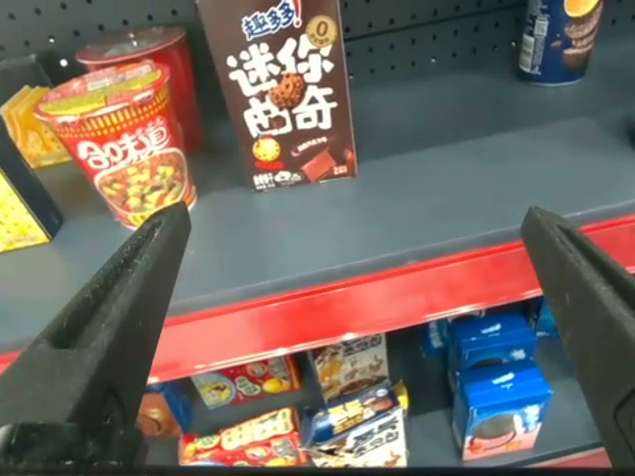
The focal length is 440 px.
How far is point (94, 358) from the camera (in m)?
0.07
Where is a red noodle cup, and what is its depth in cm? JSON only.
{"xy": [107, 113], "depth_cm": 27.2}
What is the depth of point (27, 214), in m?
0.33
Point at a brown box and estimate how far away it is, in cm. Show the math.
Position in the image: (275, 37)
Edge pixels: (224, 96), (347, 80)
Span in pixels = sqrt((347 - 224)**2 + (96 - 80)**2) = 124 px
True span ~ 8.7 cm
Distance from the camera = focal length * true span / span in pixels = 440 * 8.7 / 124 = 30.9 cm
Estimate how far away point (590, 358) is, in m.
0.09
